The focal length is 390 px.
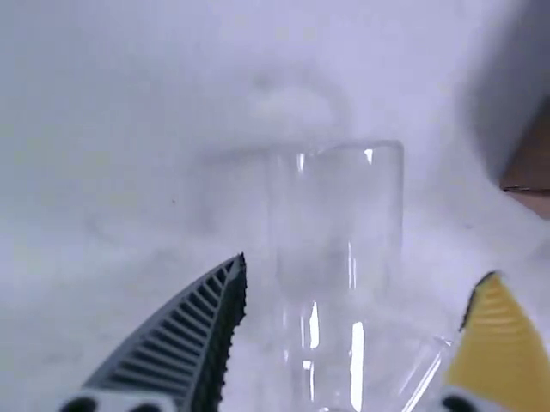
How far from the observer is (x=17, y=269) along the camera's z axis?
13.3cm

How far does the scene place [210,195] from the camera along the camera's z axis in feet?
0.461

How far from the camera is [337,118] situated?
0.474 feet

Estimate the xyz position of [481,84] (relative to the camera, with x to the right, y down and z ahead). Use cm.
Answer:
(7.9, -4.8, 15.0)

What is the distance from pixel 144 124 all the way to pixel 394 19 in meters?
0.098

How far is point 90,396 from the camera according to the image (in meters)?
0.074

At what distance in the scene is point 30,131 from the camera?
12.9 cm

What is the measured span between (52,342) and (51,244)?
0.035 metres

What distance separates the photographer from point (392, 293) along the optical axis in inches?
6.18

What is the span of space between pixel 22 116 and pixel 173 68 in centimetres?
5.1

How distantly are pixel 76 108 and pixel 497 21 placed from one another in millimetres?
158

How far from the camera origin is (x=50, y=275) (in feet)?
0.444

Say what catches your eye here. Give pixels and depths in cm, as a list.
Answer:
- cardboard box [533, 162]: 14.7 cm

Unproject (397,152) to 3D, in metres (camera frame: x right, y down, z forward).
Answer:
(0.047, -0.022, 0.149)

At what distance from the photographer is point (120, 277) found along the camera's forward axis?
0.456ft
